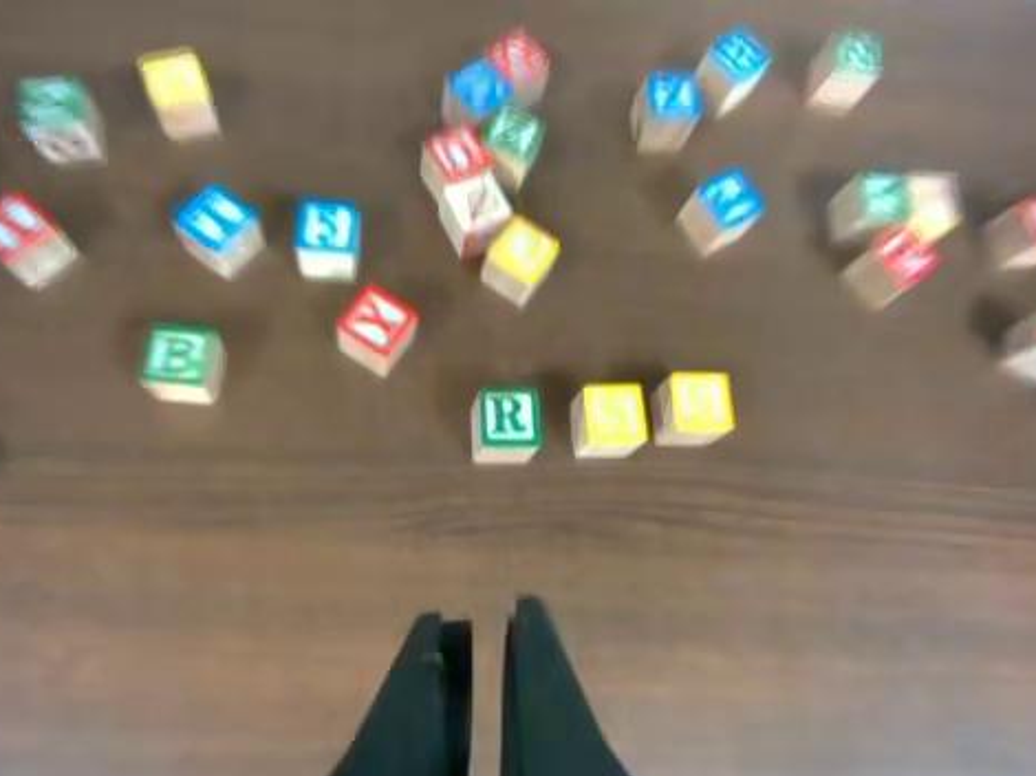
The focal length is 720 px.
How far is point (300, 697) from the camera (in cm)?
33.1
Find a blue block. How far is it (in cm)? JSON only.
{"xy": [728, 195], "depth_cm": 40.7}
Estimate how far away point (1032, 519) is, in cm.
39.6
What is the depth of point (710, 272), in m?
0.426
